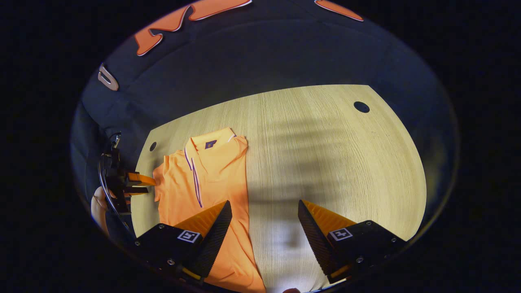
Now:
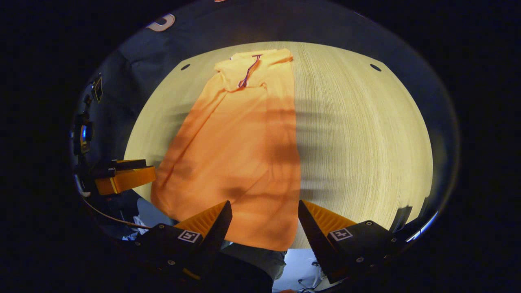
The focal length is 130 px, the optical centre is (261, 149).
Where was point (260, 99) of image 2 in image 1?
hidden
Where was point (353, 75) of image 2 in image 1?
[331, 152]
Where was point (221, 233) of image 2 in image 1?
on the gripper
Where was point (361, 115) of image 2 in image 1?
hidden
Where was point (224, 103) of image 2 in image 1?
hidden
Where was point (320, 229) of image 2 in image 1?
on the gripper
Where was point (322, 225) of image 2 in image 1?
on the gripper
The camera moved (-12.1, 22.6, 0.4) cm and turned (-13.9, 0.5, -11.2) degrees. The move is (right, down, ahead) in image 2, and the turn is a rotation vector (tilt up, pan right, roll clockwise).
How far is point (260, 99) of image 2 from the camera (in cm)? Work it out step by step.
In image 1: hidden, so can't triangulate
Estimated depth ≈ 25.2 cm
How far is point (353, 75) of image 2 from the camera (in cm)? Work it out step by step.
In image 1: (331, 152)
Lens distortion: too large to triangulate
Estimated depth ≈ 24.8 cm
